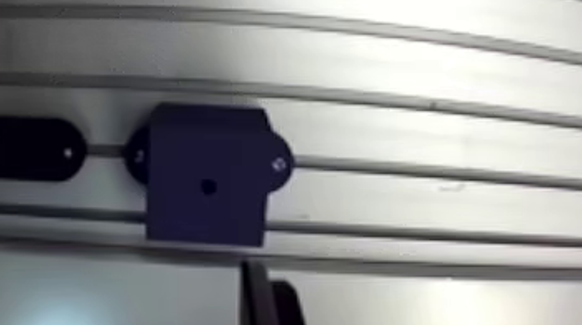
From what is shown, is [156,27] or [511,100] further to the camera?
[511,100]

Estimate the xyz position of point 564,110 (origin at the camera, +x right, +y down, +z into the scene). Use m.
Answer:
(0.217, -0.043, 0.468)

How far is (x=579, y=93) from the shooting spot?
1.527ft

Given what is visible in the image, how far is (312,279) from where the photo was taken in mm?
474

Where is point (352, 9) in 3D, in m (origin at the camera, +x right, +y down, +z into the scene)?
(0.044, -0.106, 0.433)

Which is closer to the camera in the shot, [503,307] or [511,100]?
[511,100]

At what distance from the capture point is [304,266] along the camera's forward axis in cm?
47.6

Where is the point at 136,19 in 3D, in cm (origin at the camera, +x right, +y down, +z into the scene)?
(-10.4, -10.0, 42.1)

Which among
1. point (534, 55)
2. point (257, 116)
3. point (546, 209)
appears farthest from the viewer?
point (546, 209)

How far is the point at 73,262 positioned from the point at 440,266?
28.5cm

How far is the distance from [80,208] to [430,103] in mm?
270

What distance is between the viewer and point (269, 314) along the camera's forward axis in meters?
0.138

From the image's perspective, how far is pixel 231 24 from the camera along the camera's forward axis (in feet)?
1.409

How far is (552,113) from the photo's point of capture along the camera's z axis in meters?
0.473

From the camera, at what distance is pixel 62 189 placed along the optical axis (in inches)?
17.59

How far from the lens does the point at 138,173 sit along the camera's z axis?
438mm

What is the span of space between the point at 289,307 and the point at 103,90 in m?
0.324

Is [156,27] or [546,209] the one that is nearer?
[156,27]

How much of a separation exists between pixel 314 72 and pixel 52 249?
0.766 ft

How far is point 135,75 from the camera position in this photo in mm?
435

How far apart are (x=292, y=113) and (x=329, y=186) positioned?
0.061m

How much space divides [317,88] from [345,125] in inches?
1.29

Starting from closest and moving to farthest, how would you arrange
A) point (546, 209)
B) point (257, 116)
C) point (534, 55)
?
point (257, 116) → point (534, 55) → point (546, 209)
